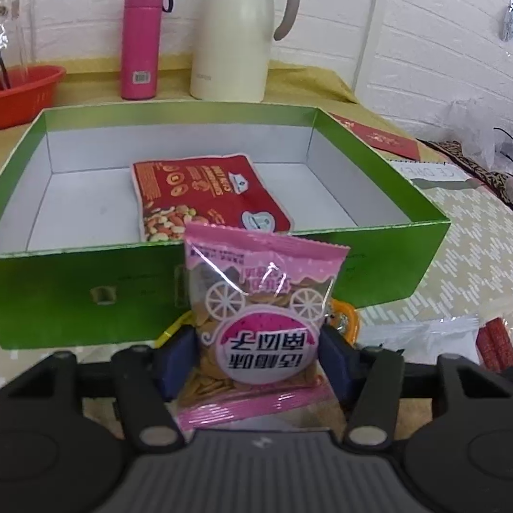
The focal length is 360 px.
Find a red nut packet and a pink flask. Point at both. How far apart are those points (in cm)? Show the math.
Red nut packet: pixel (201, 196), depth ~ 27.8 cm
Pink flask: pixel (142, 43), depth ~ 47.5 cm
Gap across the image ~ 31.7 cm
Depth gap = 47.5 - 27.8 = 19.7 cm
Distance = sqrt(gap across the image**2 + depth gap**2) = sqrt(31.7**2 + 19.7**2) = 37.3 cm
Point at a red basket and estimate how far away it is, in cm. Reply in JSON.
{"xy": [10, 95], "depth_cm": 35.3}
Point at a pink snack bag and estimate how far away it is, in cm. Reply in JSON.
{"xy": [261, 311], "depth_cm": 13.2}
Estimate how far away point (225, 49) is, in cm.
50.0
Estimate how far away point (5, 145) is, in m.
0.348
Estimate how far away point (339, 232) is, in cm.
18.0
